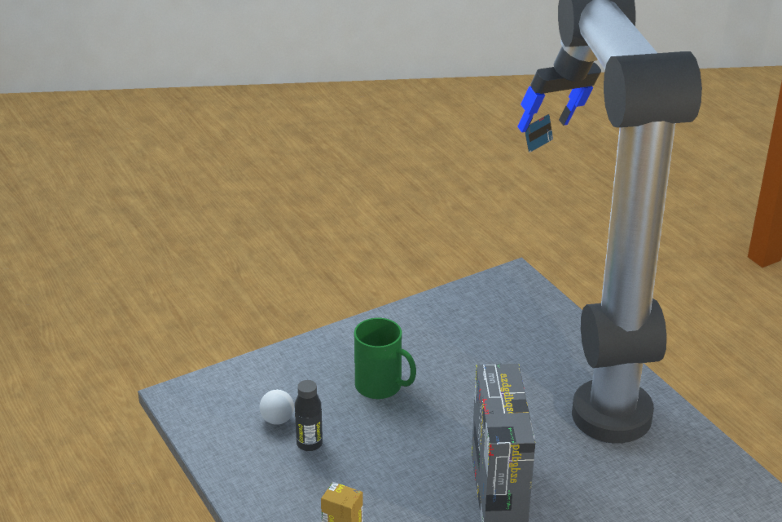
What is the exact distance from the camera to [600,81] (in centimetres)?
462.2

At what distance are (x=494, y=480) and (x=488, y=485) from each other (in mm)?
13

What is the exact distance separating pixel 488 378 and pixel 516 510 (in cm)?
19.8

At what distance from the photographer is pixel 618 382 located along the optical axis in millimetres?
2089

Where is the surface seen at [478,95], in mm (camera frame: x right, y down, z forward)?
(301, -571, 4534)

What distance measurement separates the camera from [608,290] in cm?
201.2

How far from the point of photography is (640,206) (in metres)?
1.908

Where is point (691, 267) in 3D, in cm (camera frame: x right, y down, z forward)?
(84.6, 1.7, 370.3)

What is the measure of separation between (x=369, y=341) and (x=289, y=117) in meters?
2.268

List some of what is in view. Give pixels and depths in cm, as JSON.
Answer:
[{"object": "box", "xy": [502, 444], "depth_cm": 186.0}, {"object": "ball", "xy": [276, 407], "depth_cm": 213.0}]

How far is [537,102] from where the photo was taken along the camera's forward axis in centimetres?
236.4

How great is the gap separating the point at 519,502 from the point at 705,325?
1.693 meters

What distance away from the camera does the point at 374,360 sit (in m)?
2.171

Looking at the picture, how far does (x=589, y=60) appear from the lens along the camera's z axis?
229.7 cm

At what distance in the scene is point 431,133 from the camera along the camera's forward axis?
14.160 ft

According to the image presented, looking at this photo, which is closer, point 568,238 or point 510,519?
point 510,519

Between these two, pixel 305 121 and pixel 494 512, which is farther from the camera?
pixel 305 121

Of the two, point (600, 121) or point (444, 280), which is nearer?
point (444, 280)
